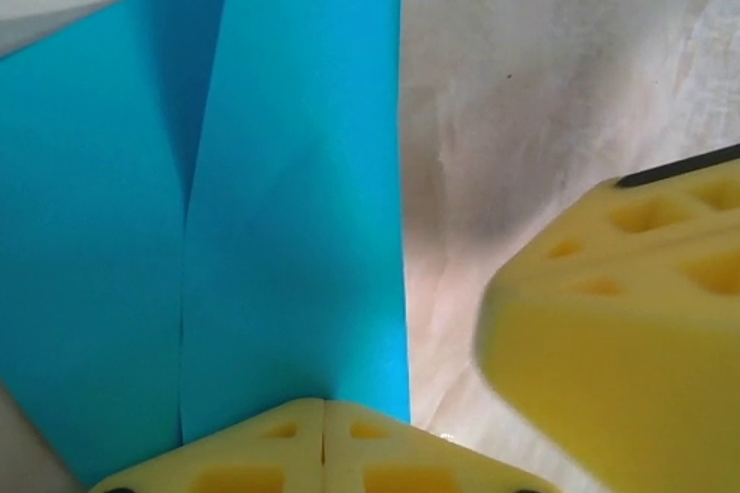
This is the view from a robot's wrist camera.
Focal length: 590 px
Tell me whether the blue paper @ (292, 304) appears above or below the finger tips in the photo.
Above.
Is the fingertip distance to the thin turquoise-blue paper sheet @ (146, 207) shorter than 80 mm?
Yes.
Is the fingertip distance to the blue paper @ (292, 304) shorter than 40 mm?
Yes.
